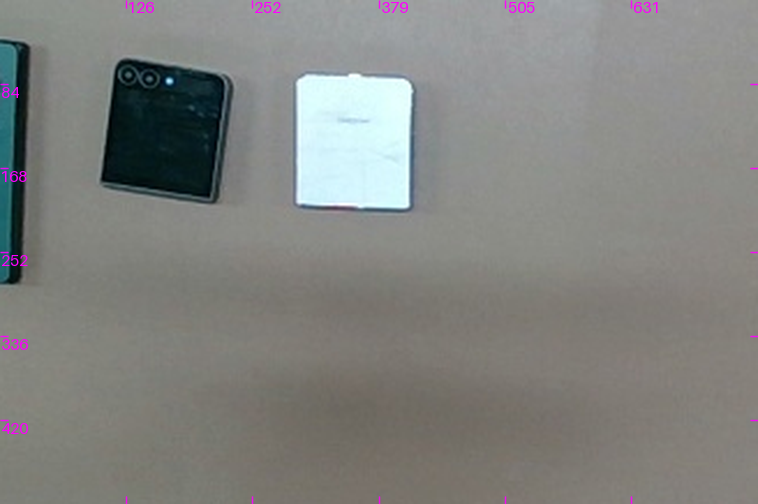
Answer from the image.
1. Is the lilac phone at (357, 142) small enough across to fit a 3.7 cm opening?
No.
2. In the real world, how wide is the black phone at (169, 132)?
Roughly 7.6 cm.
